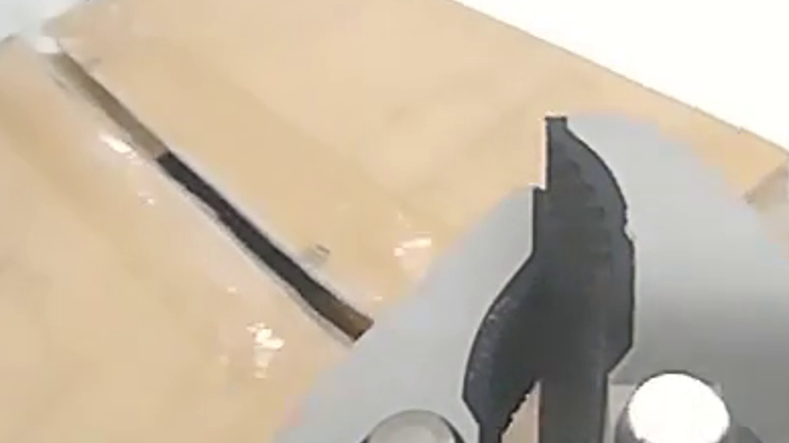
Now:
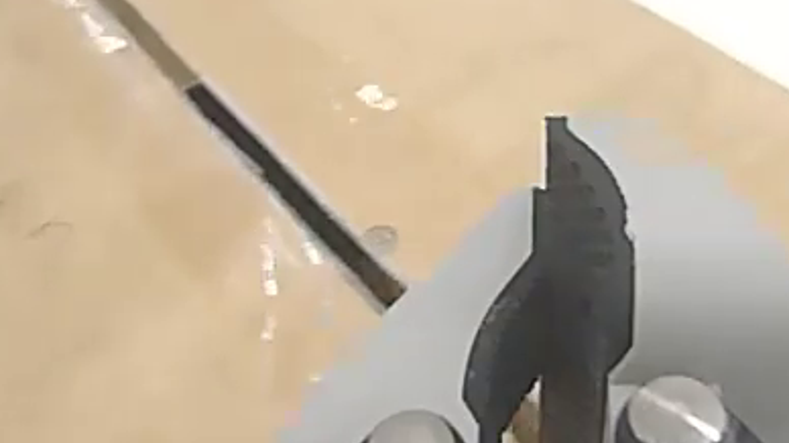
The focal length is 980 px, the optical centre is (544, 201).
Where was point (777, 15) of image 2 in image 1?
[723, 47]
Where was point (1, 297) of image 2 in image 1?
[5, 347]
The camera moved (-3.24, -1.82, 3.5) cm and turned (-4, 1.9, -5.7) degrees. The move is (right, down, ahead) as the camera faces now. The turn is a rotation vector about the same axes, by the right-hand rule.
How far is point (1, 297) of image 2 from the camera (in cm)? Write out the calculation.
Same point in image 1: (5, 347)
Lens distortion: small
Without the rotation = (5, 347) rotated by (4, -1.9, 5.7) degrees = (-43, 224)
Shift in y = 224 - 297 = -73 px
Pixels from centre = 224 - 201 = 23 px
Depth = (focal length * move down - pixels from centre * move ahead) / shift = (980 * (-1.82) - 23 * 3.5) / (-73) = (-1783.6 - 80.5) / (-73) = -1864.1 / (-73) = 25.5 cm
